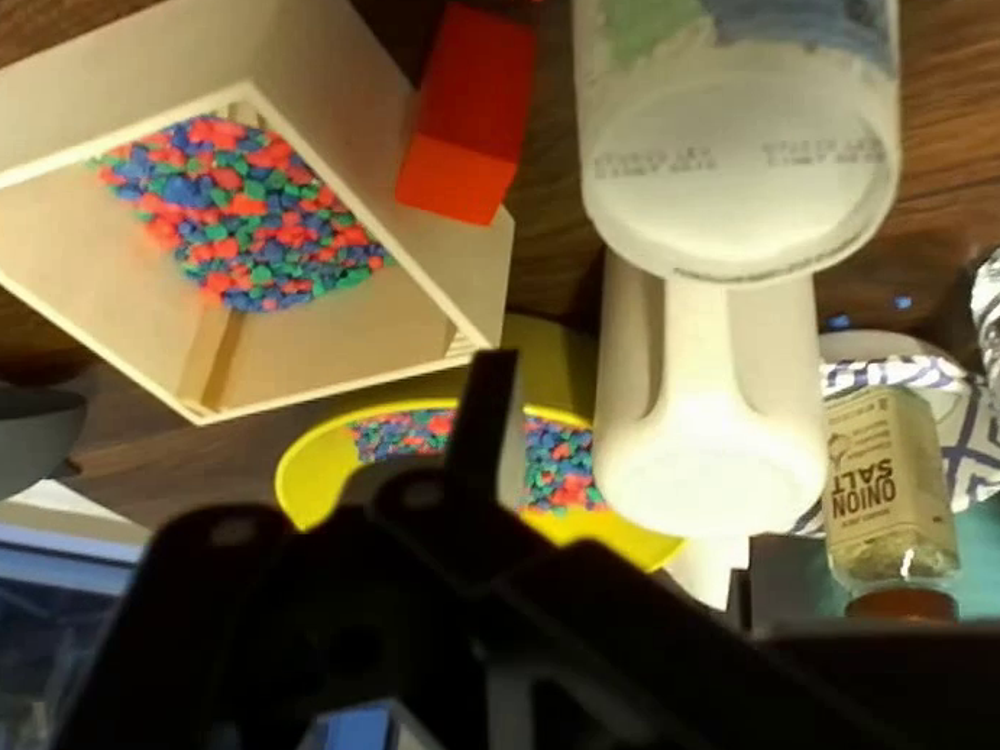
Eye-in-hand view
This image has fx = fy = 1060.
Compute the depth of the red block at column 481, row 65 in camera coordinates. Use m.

Roughly 0.310 m from the viewpoint.

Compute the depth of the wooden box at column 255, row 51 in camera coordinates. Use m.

Roughly 0.280 m from the viewpoint.

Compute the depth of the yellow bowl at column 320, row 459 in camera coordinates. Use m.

Roughly 0.436 m from the viewpoint.

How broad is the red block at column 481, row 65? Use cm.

I'd say 3.0 cm.

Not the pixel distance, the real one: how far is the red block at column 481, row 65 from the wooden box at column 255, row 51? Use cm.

Around 6.3 cm.

